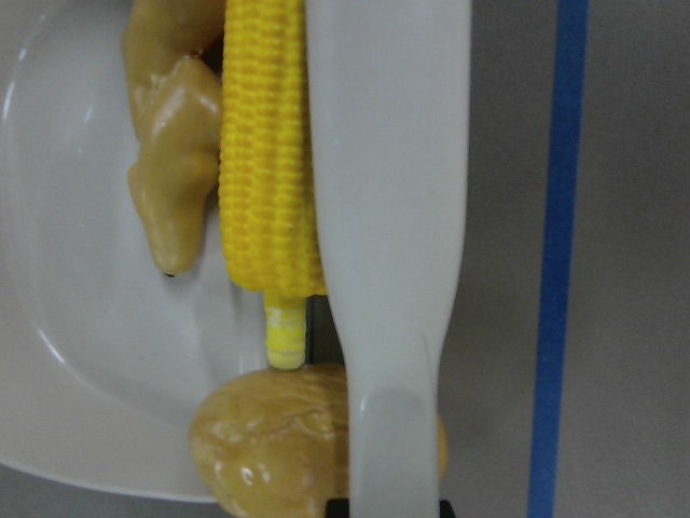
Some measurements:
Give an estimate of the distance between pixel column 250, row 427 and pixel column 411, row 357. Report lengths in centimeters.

7.9

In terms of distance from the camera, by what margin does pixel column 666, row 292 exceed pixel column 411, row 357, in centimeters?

6.1

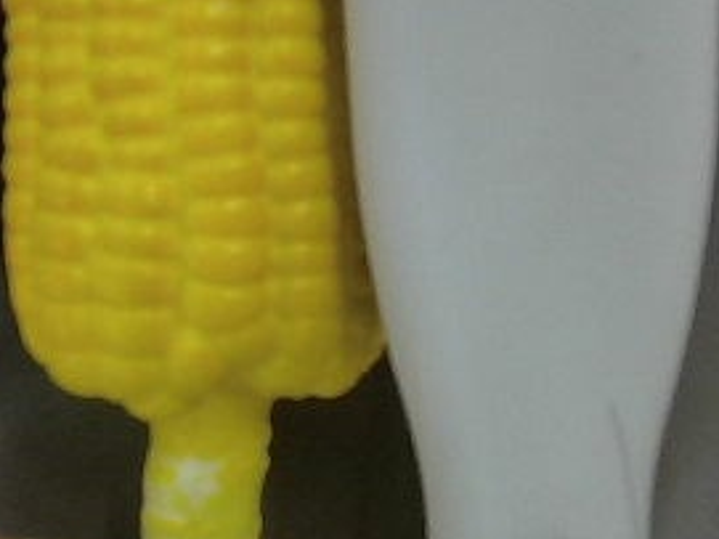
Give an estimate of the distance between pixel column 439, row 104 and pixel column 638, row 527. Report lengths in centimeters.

4.5

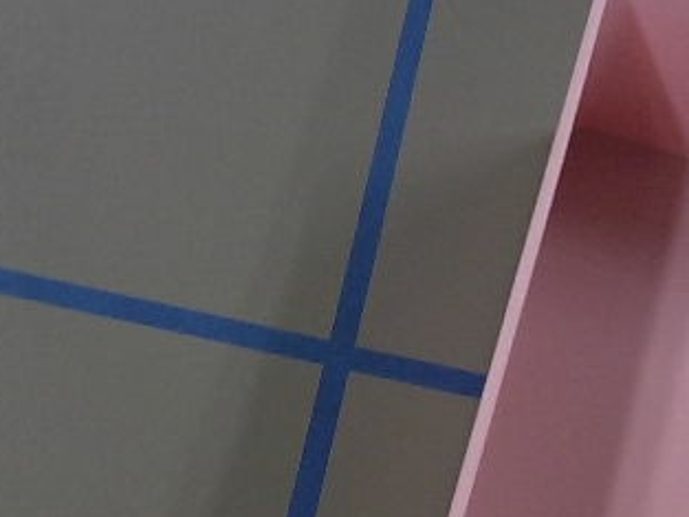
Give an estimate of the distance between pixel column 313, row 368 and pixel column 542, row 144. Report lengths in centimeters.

13.2

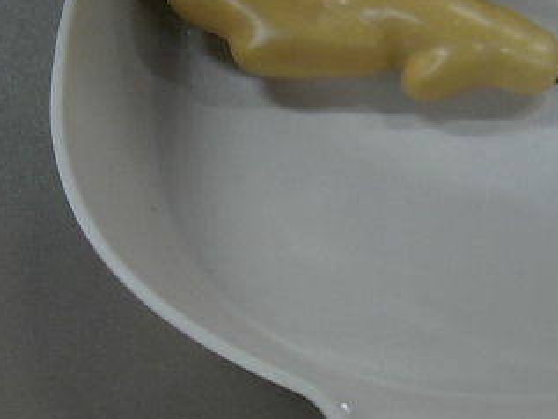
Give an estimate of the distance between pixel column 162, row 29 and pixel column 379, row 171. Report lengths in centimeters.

8.2

